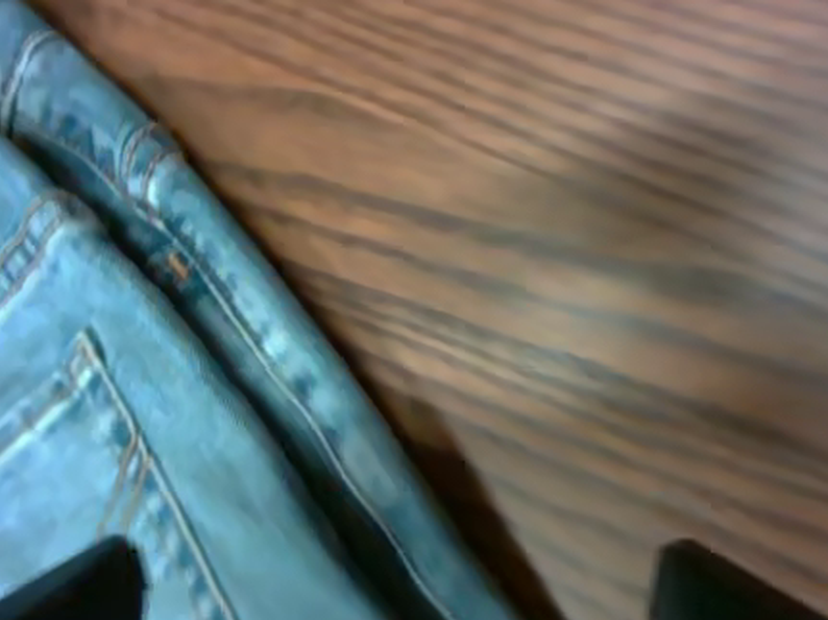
Q1. how far is the light blue denim jeans @ (22, 73) off the gripper centerline, left or right?
A1. Left 100 millimeters

Q2. would 60 millimeters of forward travel leave the gripper short of the light blue denim jeans @ (22, 73)
Answer yes or no.
A2. Yes

